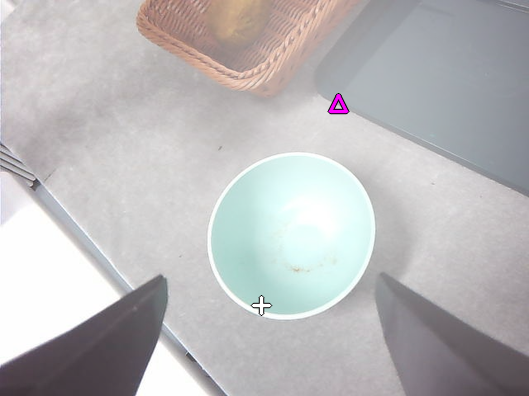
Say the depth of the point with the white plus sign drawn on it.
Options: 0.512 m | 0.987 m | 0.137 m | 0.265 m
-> 0.265 m
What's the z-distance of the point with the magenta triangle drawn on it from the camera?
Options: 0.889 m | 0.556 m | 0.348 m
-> 0.348 m
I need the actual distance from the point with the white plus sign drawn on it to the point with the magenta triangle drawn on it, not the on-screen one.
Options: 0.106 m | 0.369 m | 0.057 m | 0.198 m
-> 0.198 m
